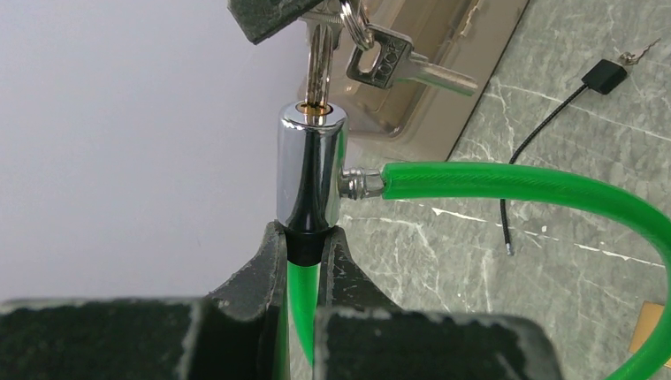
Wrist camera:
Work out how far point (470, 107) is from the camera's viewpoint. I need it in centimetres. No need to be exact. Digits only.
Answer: 60
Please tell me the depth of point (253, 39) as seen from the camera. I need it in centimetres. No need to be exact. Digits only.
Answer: 11
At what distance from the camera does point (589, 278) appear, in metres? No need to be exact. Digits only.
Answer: 0.38
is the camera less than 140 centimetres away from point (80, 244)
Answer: yes
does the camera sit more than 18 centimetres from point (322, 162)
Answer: no
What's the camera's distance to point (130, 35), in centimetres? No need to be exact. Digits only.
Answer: 60
